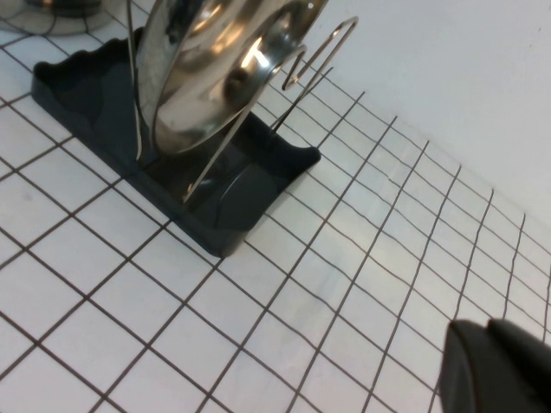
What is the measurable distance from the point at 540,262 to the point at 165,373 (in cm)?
46.3

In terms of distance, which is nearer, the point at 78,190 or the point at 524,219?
the point at 78,190

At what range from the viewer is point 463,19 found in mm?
562

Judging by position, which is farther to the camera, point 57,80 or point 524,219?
point 524,219

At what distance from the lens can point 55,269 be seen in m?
0.33

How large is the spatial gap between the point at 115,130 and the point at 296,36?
168 mm

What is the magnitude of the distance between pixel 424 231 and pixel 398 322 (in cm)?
12.7

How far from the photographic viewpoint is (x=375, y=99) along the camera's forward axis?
0.65 metres

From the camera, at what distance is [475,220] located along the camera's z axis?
59.2 centimetres

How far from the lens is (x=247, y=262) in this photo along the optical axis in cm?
40.5

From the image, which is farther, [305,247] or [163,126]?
[305,247]

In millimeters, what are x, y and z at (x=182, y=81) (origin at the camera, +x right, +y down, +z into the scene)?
(-64, -86, 366)

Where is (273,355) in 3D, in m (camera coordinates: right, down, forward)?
(-0.002, 0.104, 0.366)

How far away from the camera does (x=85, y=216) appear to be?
1.193 feet

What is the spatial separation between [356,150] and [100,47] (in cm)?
27.2

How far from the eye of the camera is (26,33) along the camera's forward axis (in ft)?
1.45

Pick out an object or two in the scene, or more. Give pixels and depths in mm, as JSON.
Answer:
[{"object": "dark tray", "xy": [88, 95], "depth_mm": 429}]

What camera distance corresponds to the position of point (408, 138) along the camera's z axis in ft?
2.07
